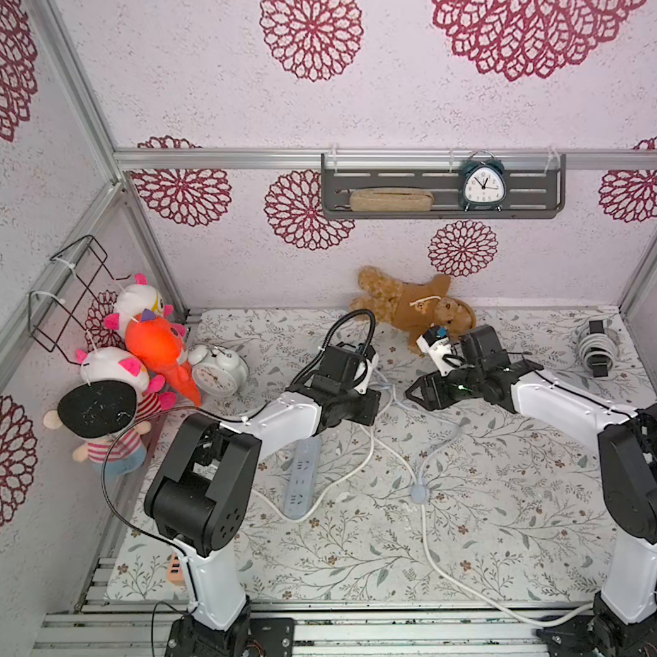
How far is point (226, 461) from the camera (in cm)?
50.5
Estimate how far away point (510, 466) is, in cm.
95.9
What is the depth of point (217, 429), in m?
0.543
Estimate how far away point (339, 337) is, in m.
1.188
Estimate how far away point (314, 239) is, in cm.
112.2
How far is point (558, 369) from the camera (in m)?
1.125
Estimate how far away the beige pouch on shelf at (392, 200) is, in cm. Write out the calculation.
Edge pixels: (350, 200), (433, 200)
Actual size ≈ 16.1 cm
Size in the image = 433 − 350 = 83 px
Focal length ≈ 470 px
Distance = focal length × actual size / size in the image = 470 × 16.1 / 83 = 91.2 cm
